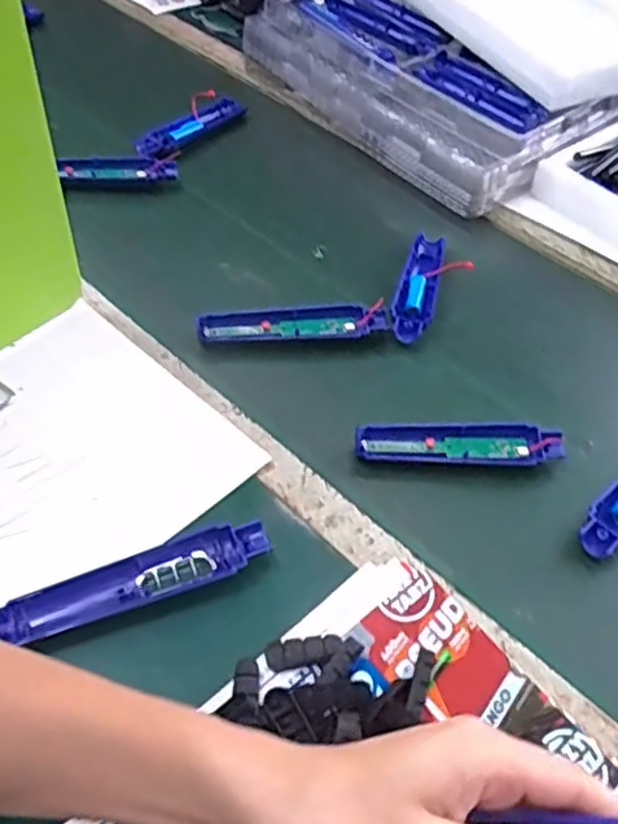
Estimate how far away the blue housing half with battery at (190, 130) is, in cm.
87.9
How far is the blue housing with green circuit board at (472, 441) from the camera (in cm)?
60.5
